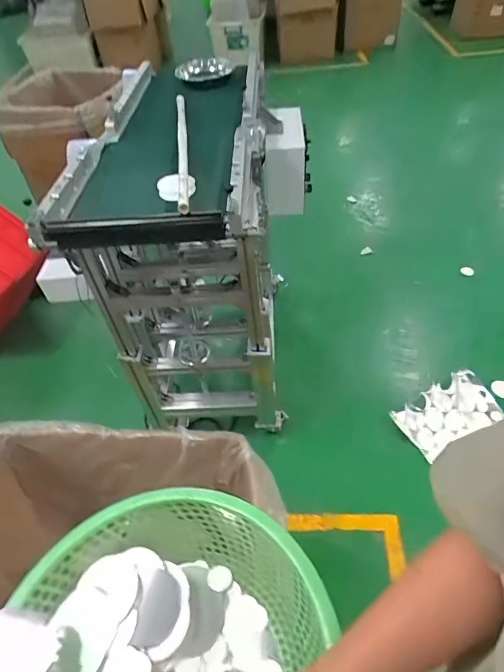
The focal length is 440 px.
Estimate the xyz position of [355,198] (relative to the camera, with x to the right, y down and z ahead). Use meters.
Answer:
(0.625, -0.832, 2.637)

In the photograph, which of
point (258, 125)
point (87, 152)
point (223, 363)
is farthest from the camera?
point (223, 363)

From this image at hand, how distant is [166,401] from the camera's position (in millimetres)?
1461

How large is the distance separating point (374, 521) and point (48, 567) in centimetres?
105.2

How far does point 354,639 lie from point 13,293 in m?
1.74

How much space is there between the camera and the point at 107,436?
0.85 metres

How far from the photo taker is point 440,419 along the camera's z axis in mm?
1521

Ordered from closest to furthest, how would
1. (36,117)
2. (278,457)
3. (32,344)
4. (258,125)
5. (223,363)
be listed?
(258,125) → (223,363) → (278,457) → (32,344) → (36,117)

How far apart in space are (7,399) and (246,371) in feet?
2.51

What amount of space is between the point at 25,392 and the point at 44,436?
1.795ft

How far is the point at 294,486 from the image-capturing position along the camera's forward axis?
1742 mm

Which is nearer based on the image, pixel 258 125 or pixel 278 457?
pixel 258 125

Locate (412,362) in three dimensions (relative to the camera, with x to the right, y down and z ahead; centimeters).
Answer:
(66.9, 11.1, 182.4)

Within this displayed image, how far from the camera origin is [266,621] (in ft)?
2.03

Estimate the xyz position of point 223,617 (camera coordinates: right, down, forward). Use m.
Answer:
(-0.041, 0.404, 0.625)

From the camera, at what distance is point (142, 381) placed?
4.550 ft

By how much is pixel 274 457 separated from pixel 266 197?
99.6 centimetres

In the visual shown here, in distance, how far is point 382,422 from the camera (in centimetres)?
170.9

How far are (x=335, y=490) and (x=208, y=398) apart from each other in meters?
0.70

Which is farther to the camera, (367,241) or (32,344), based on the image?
(367,241)

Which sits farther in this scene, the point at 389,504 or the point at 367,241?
the point at 367,241

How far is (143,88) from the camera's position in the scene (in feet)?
4.89

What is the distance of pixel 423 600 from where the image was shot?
1.110 feet
